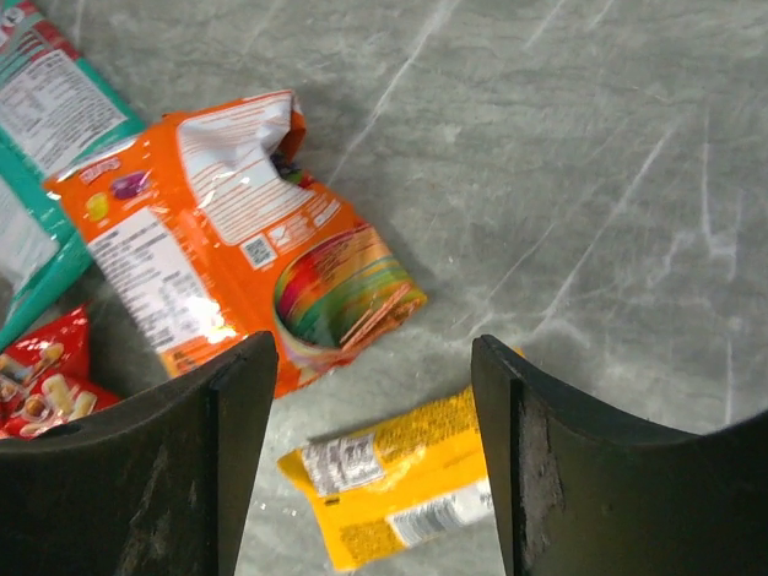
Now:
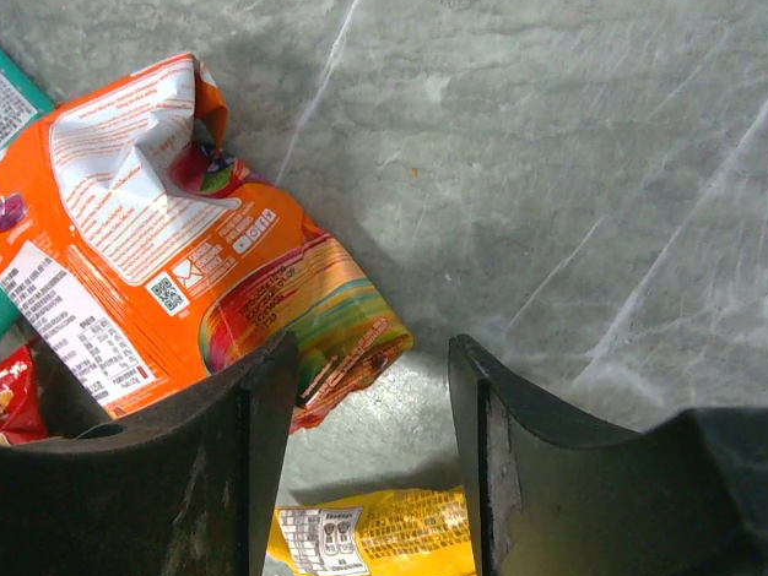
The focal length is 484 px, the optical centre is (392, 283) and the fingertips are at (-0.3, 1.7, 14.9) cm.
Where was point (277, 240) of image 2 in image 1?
[340, 221]
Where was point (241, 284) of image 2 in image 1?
[314, 249]
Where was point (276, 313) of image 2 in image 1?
[335, 273]
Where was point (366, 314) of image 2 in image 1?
[394, 280]
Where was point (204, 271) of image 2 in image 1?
[293, 235]
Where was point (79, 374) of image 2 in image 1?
[148, 323]
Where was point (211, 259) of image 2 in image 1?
[299, 227]
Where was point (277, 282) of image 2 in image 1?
[337, 251]
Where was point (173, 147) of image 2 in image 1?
[271, 151]
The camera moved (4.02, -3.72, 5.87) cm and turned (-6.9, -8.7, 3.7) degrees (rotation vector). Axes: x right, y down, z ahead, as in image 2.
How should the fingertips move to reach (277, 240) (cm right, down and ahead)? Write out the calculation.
Match in image 1: (340, 221)
Lens distortion: small
Corrected for the turn = (340, 221) rotated by (6.9, 8.7, -3.7) degrees = (408, 162)
Shift in x = 408 - 277 = 131 px
Pixels from centre = 408 - 392 = 16 px
Depth = (focal length * move right - pixels from centre * move ahead) / shift = (484 * 4.02 - 16 * 5.87) / 131 = (1945.68 - 93.92) / 131 = 1851.76 / 131 = 14.1 cm
Right of the camera = (x - centre x) * depth / focal length = (277 - 392) * 14.1 / 484 = -3.4 cm
Down from the camera = (y - centre y) * depth / focal length = (240 - 283) * 14.1 / 484 = -1.3 cm
From the fingertips = (right, down, depth) - fingertips = (-3.4, -1.3, 14.1) - (-0.3, 1.7, 14.9) = (-3.1, -3.0, -0.8) cm
Is that point where the fingertips would close? no
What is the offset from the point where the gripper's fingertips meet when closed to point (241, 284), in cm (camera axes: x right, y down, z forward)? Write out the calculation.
Match in image 1: (314, 249)
Lens distortion: small
Corrected for the turn = (314, 249) rotated by (6.9, 8.7, -3.7) degrees = (384, 193)
Shift in x = 384 - 241 = 143 px
Pixels from centre = 384 - 392 = -8 px
Depth = (focal length * move right - pixels from centre * move ahead) / shift = (484 * 4.02 - (-8) * 5.87) / 143 = (1945.68 - (-46.96)) / 143 = 1992.64 / 143 = 13.9 cm
Right of the camera = (x - centre x) * depth / focal length = (241 - 392) * 13.9 / 484 = -4.3 cm
Down from the camera = (y - centre y) * depth / focal length = (284 - 283) * 13.9 / 484 = 0.0 cm
From the fingertips = (right, down, depth) - fingertips = (-4.3, 0.0, 13.9) - (-0.3, 1.7, 14.9) = (-4.0, -1.7, -1.0) cm
Is that point where the fingertips would close? maybe
